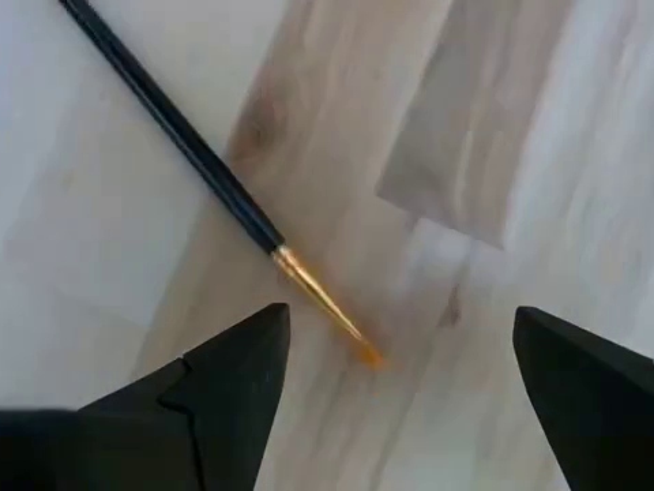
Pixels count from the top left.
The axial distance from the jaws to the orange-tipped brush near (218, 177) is 2.7 cm.
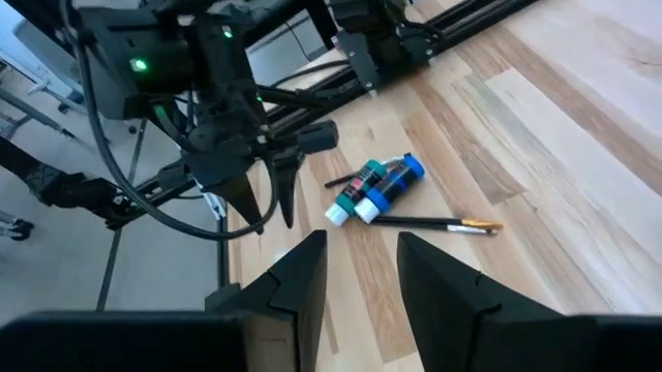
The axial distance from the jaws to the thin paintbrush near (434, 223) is 26.2 cm.
